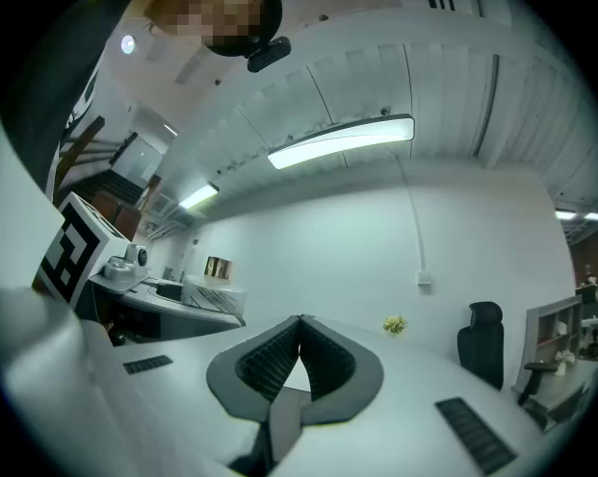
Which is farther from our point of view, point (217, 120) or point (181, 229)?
point (181, 229)

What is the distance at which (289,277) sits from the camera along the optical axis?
1.313 m

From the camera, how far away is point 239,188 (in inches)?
84.17

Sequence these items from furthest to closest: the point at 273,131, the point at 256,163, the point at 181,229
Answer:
the point at 181,229 > the point at 256,163 > the point at 273,131

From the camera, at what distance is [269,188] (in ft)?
6.744

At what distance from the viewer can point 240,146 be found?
1424 millimetres

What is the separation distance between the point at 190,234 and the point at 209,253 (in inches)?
53.05

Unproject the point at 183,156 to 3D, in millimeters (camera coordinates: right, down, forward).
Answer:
(-1572, -1116, 1521)

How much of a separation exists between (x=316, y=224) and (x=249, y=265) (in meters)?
0.889

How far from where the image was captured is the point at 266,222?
1774 mm

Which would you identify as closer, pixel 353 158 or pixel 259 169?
pixel 353 158

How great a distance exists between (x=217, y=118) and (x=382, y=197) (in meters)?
1.776

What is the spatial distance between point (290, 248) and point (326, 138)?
1.014m

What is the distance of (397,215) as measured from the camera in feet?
3.451

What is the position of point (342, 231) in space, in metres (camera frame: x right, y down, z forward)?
(0.380, -0.064, 1.243)

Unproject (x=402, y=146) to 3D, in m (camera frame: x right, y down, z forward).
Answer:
(1.010, -0.910, 1.107)

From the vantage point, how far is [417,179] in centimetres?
106.4

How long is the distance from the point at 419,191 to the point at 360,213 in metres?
0.572

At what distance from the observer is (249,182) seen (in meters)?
1.986

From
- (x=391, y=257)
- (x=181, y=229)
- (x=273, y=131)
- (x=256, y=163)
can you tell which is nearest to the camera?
(x=391, y=257)

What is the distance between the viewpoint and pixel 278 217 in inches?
66.90

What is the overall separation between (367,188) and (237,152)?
1.500m

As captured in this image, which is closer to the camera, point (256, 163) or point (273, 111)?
point (273, 111)
